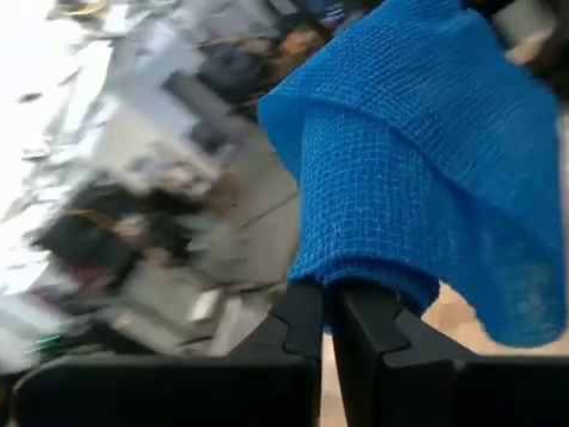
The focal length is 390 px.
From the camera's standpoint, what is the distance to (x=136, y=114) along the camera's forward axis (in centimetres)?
380.2

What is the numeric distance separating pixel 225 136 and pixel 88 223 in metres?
1.79

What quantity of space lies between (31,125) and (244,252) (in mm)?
2207

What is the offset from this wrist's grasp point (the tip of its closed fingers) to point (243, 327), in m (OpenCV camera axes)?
(-0.068, 0.138, 0.421)

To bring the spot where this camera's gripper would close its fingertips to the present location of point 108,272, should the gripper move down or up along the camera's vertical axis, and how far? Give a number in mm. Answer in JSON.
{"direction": "down", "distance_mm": 424}

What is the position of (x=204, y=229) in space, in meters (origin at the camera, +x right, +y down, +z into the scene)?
(-0.754, 0.152, 3.651)

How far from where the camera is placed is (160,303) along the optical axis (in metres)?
3.31

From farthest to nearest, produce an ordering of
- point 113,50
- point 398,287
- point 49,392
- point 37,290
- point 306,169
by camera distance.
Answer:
point 113,50 > point 37,290 > point 306,169 > point 398,287 > point 49,392

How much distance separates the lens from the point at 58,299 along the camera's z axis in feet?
10.33

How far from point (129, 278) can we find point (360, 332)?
3373 mm

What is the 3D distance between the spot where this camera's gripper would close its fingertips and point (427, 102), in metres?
0.06

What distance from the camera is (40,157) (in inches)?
131.65

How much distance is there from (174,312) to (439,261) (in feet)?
11.54

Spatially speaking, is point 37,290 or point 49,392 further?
point 37,290

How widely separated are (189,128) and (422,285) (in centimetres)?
417.4

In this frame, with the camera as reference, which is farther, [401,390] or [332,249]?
[332,249]

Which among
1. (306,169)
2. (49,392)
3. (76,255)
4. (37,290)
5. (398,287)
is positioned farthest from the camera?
(37,290)

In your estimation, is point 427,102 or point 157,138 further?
point 157,138

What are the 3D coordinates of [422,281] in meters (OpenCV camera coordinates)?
(0.033, 0.016, 0.091)

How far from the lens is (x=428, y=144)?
0.11m

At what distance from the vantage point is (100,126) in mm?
3607

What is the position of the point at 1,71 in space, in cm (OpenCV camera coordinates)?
(-237.9, -119.3, 324.5)

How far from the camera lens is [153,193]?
342.6cm

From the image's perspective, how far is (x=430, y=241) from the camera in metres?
0.10

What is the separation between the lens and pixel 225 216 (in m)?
4.12

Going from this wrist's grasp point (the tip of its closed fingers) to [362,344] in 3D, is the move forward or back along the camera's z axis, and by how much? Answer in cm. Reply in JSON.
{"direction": "back", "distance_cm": 4.1}

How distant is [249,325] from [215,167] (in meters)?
3.71
